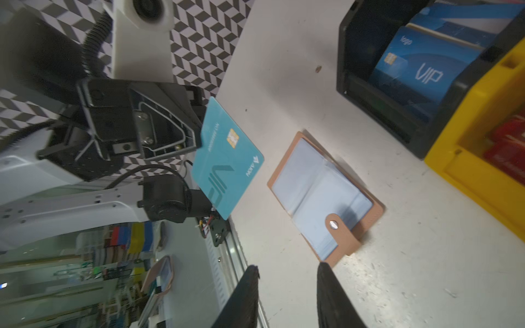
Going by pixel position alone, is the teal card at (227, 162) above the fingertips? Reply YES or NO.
YES.
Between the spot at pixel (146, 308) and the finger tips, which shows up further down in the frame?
The spot at pixel (146, 308).
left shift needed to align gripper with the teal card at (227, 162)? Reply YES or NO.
YES.
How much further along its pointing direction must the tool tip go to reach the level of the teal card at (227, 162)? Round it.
7 cm.
